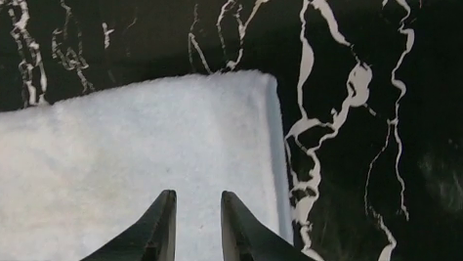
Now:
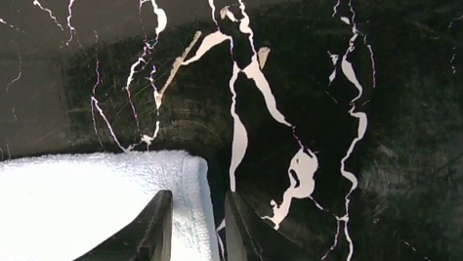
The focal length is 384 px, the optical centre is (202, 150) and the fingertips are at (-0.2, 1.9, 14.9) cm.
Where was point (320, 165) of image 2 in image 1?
[374, 76]
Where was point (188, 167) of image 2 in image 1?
[258, 84]
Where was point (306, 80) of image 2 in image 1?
[363, 6]
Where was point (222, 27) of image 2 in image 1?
out of view
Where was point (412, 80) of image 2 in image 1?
out of view
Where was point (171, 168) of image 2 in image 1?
[244, 86]
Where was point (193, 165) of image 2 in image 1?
[263, 82]
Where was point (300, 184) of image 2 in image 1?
[356, 94]
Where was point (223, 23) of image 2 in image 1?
out of view
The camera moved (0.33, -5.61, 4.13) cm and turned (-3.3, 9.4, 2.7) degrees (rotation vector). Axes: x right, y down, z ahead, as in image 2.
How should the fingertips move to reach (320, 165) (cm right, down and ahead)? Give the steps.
Match in image 1: (374, 76)
Lens distortion: small
Corrected for the turn = (374, 76) rotated by (3.3, -9.4, -2.7) degrees = (301, 51)
Disparity in y = 51 - 165 = -114 px
Pixels from centre = 51 - 150 = -99 px
Depth = (focal length · move down - pixels from centre · move ahead) / disparity = (384 · (-5.61) - (-99) · 4.13) / (-114) = (-2154.24 - (-408.87)) / (-114) = -1745.37 / (-114) = 15.3 cm
Right of the camera = (x - centre x) · depth / focal length = (320 - 202) · 15.3 / 384 = 4.7 cm
Down from the camera = (y - centre y) · depth / focal length = (165 - 150) · 15.3 / 384 = 0.6 cm
From the fingertips = (right, down, depth) - fingertips = (4.7, 0.6, 15.3) - (-0.2, 1.9, 14.9) = (4.9, -1.3, 0.4) cm
Between the fingers? maybe
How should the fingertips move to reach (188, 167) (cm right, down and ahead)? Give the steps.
Match in image 1: (258, 84)
Lens distortion: small
Corrected for the turn = (258, 84) rotated by (3.3, -9.4, -2.7) degrees = (191, 61)
Disparity in y = 61 - 167 = -106 px
Pixels from centre = 61 - 150 = -89 px
Depth = (focal length · move down - pixels from centre · move ahead) / disparity = (384 · (-5.61) - (-89) · 4.13) / (-106) = (-2154.24 - (-367.57)) / (-106) = -1786.67 / (-106) = 16.9 cm
Right of the camera = (x - centre x) · depth / focal length = (188 - 202) · 16.9 / 384 = -0.6 cm
Down from the camera = (y - centre y) · depth / focal length = (167 - 150) · 16.9 / 384 = 0.7 cm
From the fingertips = (right, down, depth) - fingertips = (-0.6, 0.7, 16.9) - (-0.2, 1.9, 14.9) = (-0.4, -1.2, 2.0) cm
Between the fingers? no
